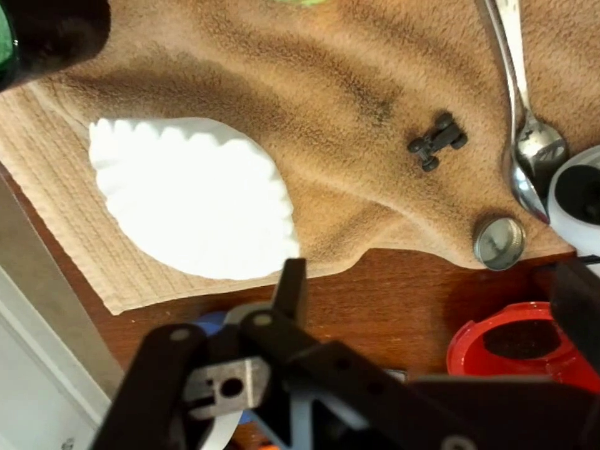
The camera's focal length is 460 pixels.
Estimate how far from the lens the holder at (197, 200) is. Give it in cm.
34.4 cm

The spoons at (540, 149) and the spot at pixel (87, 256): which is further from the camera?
the spot at pixel (87, 256)

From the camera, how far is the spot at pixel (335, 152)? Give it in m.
0.344 m

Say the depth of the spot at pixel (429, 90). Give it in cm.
31.6 cm

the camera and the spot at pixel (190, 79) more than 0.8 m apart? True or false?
false

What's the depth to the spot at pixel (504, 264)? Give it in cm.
36.1 cm

